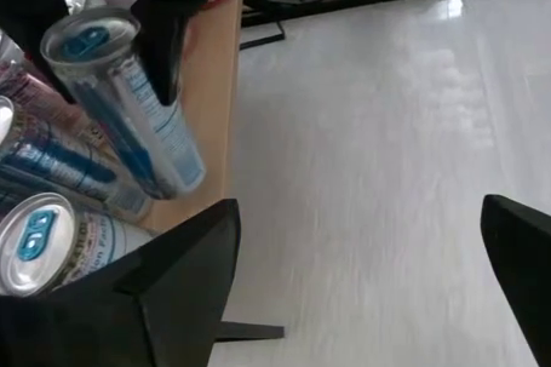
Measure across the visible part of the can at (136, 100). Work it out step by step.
Actual span: about 13.7 cm
Edge pixels: (72, 15), (199, 182)
Apparent span = sqrt((199 - 72)^2 + (182 - 15)^2) = 210 px
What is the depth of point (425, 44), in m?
0.513
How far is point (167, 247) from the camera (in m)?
0.073
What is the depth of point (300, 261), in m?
0.436
